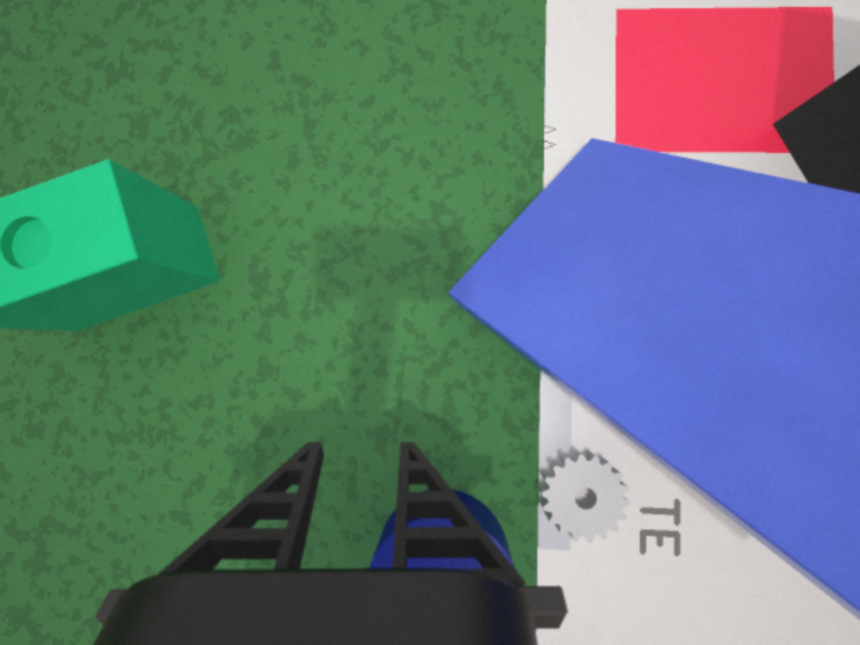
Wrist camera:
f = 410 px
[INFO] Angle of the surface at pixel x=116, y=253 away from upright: 90 deg
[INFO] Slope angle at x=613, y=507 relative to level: 0 deg
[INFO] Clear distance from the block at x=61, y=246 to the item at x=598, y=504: 16.9 cm
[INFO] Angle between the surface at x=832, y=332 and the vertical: 50 deg
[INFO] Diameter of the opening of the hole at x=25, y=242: 1.9 cm
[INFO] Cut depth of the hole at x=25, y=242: 0.4 cm
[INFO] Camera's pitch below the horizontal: 86 deg
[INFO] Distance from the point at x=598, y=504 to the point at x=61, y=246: 22.1 cm
